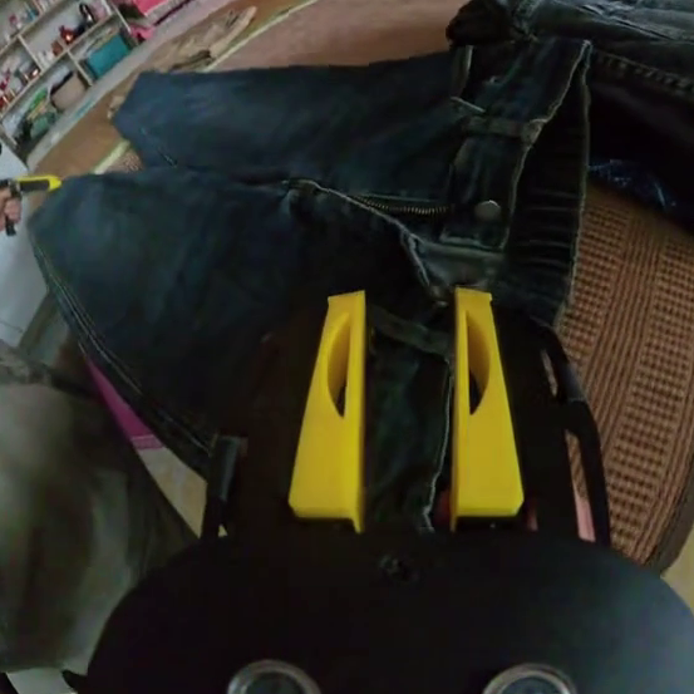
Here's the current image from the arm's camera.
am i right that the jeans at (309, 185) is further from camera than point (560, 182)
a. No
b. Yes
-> b
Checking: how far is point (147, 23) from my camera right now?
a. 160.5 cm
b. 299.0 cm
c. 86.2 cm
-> a
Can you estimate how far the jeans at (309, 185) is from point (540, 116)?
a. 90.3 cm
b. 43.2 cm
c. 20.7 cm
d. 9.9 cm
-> c
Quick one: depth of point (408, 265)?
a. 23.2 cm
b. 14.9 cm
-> a
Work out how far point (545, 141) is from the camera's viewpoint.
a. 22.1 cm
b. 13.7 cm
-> a
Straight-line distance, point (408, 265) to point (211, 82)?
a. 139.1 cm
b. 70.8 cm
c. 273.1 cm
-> b
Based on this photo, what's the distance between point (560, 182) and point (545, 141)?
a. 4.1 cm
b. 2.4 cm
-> a
